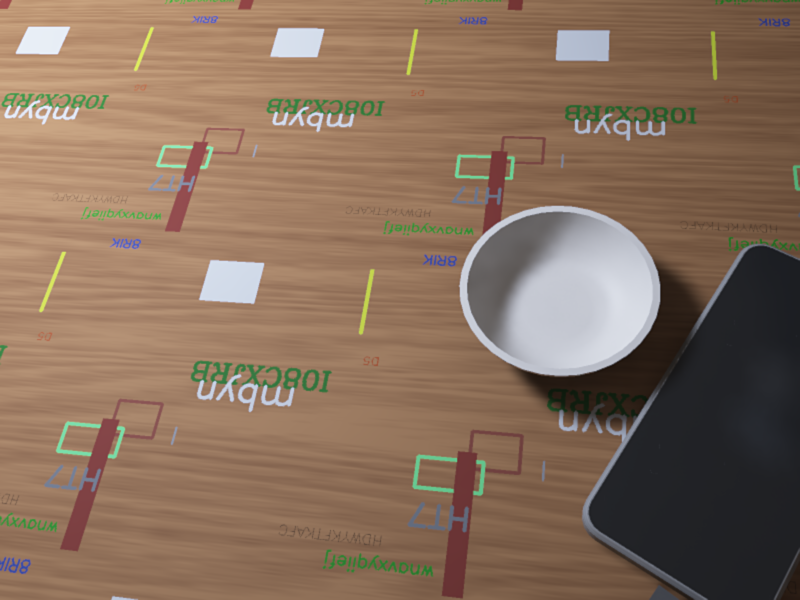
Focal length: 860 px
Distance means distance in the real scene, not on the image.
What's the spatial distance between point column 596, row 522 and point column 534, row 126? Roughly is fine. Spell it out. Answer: Twenty centimetres
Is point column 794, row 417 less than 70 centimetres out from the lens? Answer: Yes
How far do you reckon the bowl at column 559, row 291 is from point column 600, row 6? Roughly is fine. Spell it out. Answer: Eighteen centimetres
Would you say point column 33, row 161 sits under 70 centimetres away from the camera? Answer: Yes
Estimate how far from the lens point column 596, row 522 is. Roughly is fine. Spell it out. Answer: Thirty-two centimetres
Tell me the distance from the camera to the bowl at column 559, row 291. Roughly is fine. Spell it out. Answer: Thirty-eight centimetres
